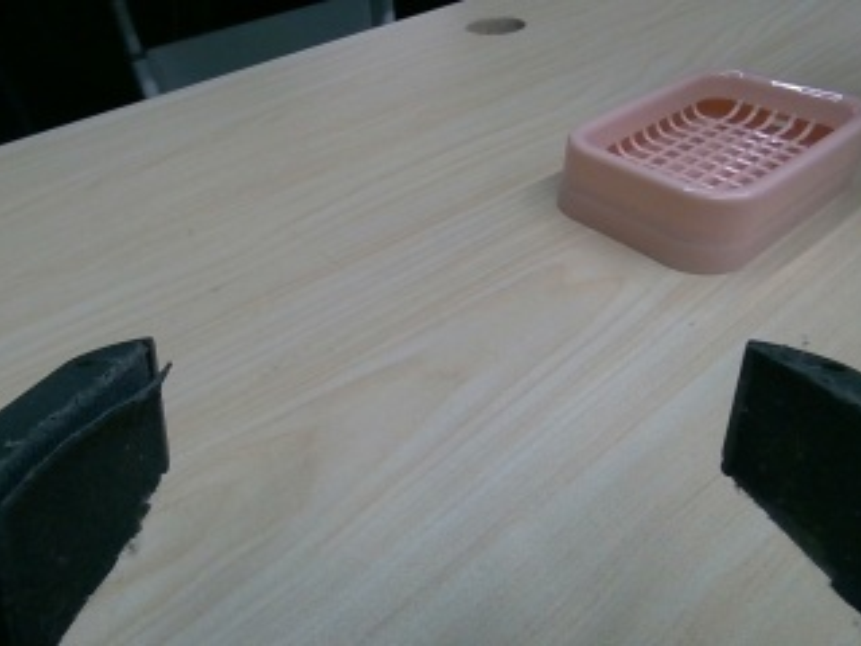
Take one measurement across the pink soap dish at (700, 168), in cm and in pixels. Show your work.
True size ≈ 11.3 cm
Edge pixels: (572, 140), (829, 197)
Apparent size = sqrt((829 - 572)^2 + (197 - 140)^2) = 263 px
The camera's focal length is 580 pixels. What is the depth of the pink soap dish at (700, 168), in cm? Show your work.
Distance = focal length * true size / apparent size = 580 * 11.3 / 263 = 24.9 cm
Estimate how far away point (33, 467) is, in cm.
5.9
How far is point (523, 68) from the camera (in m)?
0.404
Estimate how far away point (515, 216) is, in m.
0.270
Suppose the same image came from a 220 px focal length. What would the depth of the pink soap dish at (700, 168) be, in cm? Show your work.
Distance = focal length * true size / apparent size = 220 * 11.3 / 263 = 9.5 cm
